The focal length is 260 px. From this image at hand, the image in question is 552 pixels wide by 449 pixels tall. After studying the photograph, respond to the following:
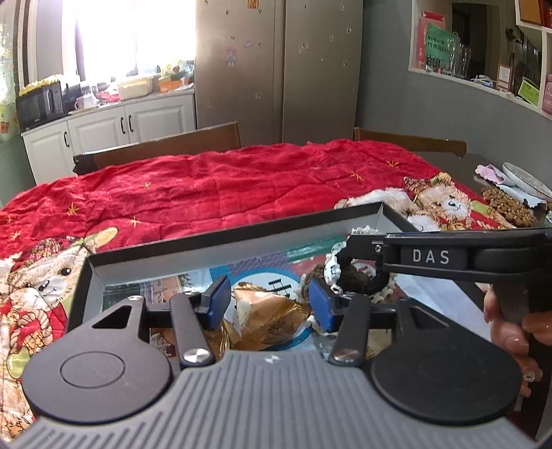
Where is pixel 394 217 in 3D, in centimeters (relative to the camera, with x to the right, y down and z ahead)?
(13.5, -0.2, 26.5)

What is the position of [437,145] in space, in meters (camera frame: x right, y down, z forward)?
(0.557, -0.251, 0.716)

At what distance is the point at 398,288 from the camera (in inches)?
8.42

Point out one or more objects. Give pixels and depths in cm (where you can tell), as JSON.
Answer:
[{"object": "brown snack slab", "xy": [511, 207]}, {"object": "shallow black box", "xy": [207, 249], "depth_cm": 22.8}, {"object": "red teddy-bear quilt", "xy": [224, 187], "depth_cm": 37.1}, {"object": "crumpled gold wrapper", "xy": [273, 319], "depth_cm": 14.9}, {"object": "plate", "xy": [524, 180]}]

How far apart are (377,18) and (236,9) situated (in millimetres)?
792

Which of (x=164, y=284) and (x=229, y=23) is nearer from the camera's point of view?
(x=164, y=284)

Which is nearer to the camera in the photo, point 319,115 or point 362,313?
point 362,313

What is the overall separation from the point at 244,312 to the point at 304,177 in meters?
0.288

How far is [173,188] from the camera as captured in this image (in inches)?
14.24

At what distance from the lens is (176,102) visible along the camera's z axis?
55.74 inches

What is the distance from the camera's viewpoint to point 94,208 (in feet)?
1.044

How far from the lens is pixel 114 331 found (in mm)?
64

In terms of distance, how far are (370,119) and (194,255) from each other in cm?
144.9

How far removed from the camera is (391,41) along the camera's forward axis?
1.019m

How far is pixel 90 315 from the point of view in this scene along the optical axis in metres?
0.163

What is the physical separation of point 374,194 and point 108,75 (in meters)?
2.161

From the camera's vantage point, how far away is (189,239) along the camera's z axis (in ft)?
0.727

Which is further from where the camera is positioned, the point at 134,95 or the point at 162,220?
the point at 134,95
